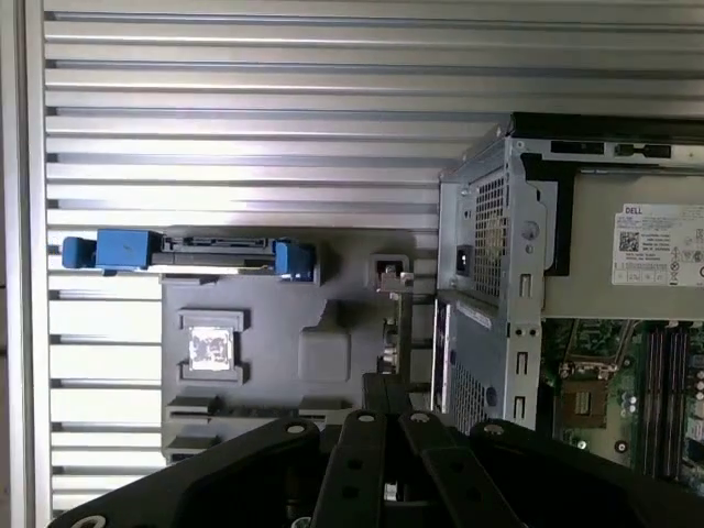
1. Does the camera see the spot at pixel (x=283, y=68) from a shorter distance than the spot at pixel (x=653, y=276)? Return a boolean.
false
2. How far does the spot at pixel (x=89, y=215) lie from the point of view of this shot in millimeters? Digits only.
375
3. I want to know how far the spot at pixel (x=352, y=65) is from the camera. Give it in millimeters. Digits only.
370
